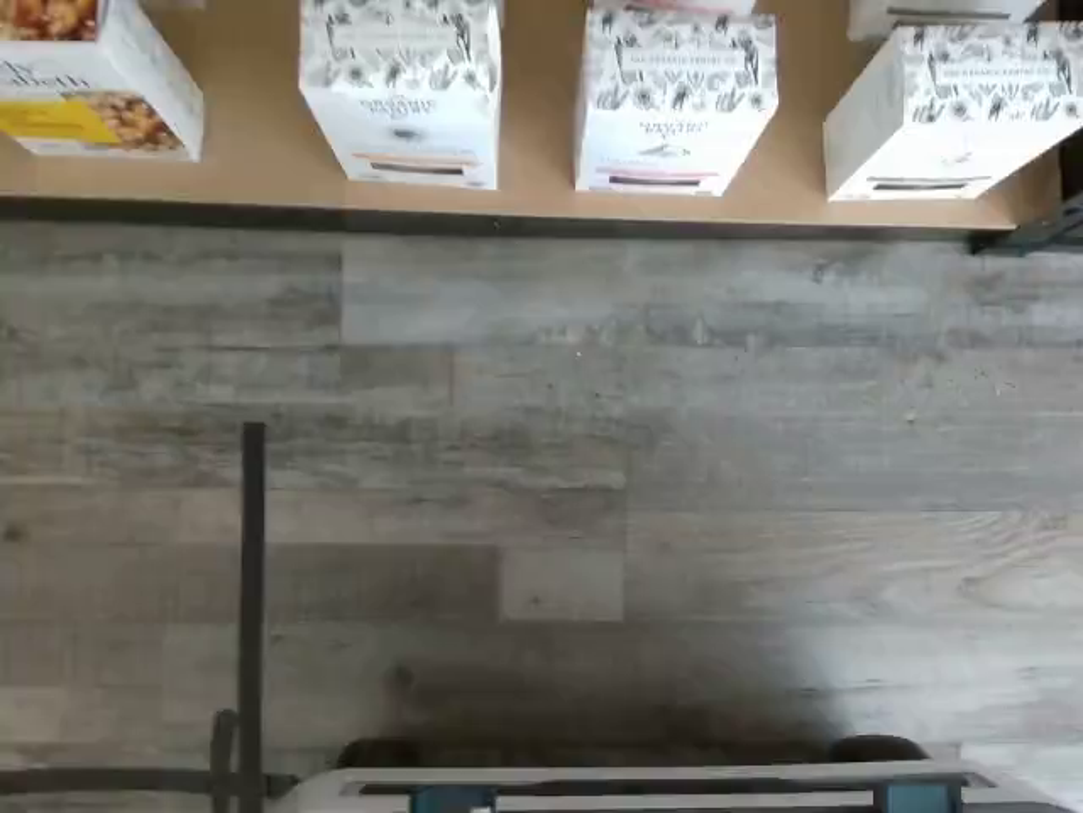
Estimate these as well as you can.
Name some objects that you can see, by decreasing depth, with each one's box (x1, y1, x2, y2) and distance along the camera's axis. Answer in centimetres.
- white tea box: [0, 0, 203, 161]; 66.1 cm
- white tea box: [824, 24, 1083, 202]; 64.8 cm
- white tea box: [575, 2, 778, 196]; 64.7 cm
- white tea box: [300, 0, 501, 190]; 64.1 cm

